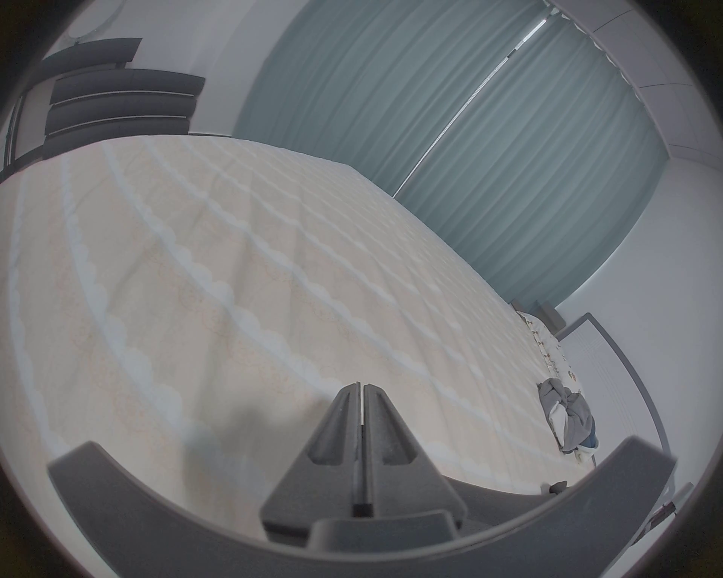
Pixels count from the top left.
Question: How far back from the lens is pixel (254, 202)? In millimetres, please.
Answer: About 240 millimetres

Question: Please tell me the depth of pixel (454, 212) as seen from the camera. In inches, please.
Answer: About 50.1 inches

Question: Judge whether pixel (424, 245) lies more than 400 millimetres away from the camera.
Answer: Yes

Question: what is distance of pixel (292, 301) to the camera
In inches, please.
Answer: About 6.7 inches

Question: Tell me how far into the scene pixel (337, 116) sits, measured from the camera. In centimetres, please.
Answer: About 118.3 centimetres

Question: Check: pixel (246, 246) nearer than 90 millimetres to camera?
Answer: No

